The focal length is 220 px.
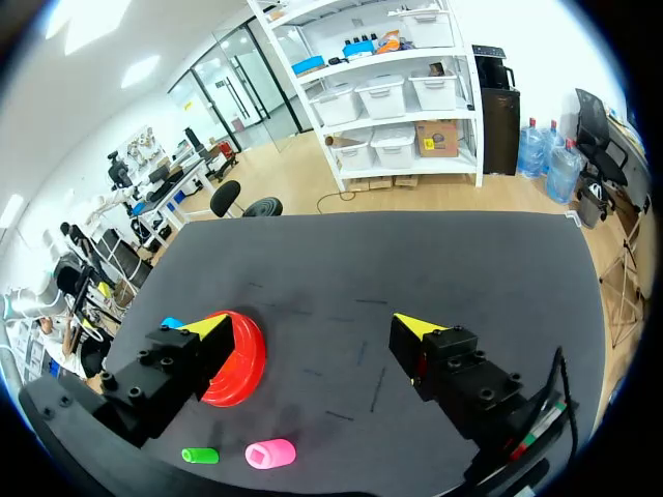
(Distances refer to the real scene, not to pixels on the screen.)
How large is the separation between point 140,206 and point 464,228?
9.207 feet

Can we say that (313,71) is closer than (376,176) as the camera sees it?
Yes

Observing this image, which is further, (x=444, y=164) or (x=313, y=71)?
(x=444, y=164)

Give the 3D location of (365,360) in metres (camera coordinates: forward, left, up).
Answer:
(0.235, -0.056, -0.145)

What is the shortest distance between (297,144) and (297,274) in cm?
300.5

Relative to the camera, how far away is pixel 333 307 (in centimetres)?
30.7

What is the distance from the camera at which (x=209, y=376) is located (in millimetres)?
77

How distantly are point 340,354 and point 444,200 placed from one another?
53.79 inches

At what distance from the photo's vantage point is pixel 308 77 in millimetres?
1076

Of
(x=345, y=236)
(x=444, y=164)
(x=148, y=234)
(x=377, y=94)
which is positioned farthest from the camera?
(x=148, y=234)

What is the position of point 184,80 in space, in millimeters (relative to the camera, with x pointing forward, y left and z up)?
(2901, 2737, 3304)

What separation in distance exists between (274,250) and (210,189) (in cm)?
195.5

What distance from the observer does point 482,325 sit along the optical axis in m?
0.20

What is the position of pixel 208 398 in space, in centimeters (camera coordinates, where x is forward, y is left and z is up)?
(23.6, 16.6, -23.6)

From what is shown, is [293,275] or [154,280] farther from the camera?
[154,280]

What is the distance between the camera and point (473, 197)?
117.7 centimetres

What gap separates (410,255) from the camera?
31.1 cm

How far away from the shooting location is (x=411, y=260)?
30.4 cm

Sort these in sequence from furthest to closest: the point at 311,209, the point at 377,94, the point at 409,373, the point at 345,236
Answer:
the point at 311,209 → the point at 377,94 → the point at 345,236 → the point at 409,373

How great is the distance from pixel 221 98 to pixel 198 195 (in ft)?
6.41

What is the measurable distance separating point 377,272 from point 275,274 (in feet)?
0.61

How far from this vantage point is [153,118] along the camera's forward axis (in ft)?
9.93

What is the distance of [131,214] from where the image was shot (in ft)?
6.66
